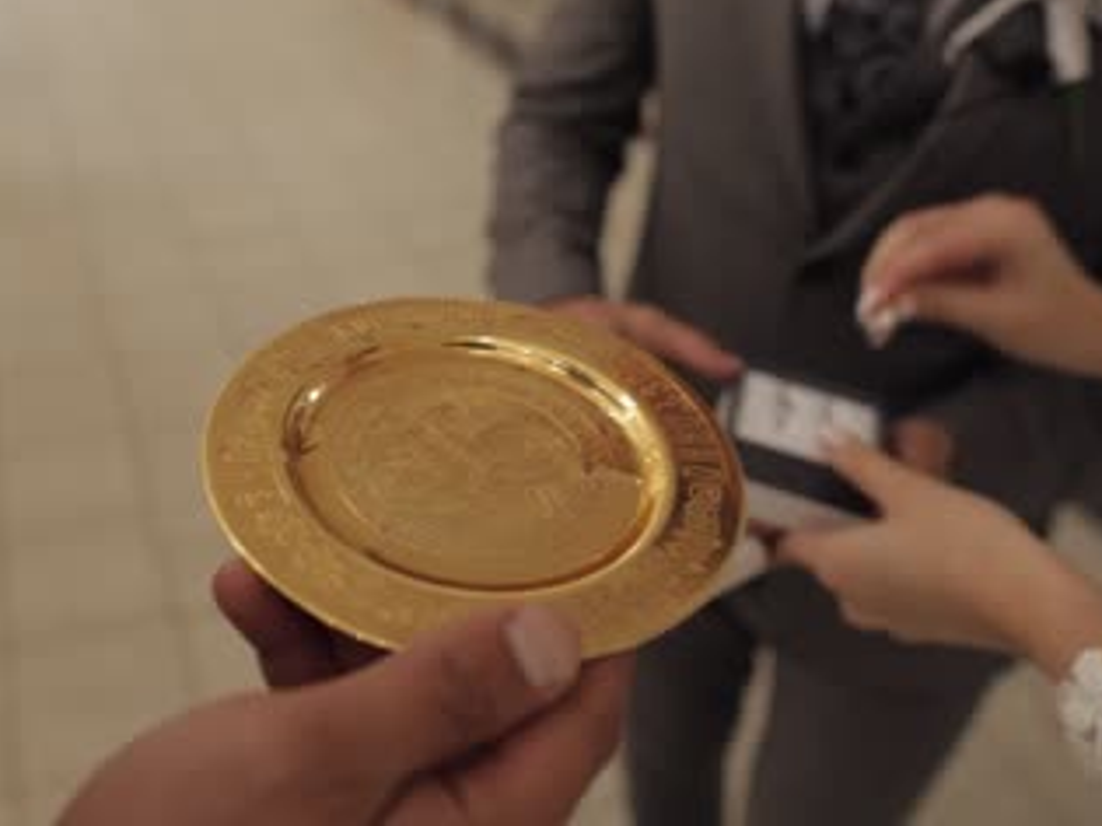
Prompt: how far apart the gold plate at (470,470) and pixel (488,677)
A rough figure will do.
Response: 79 mm.

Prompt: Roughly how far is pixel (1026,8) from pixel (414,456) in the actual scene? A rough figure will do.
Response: 267 mm.

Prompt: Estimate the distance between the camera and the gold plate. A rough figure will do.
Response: 407 mm.

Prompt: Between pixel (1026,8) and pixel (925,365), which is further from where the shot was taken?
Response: Pixel (925,365).

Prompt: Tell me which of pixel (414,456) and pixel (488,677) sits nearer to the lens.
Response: Pixel (488,677).

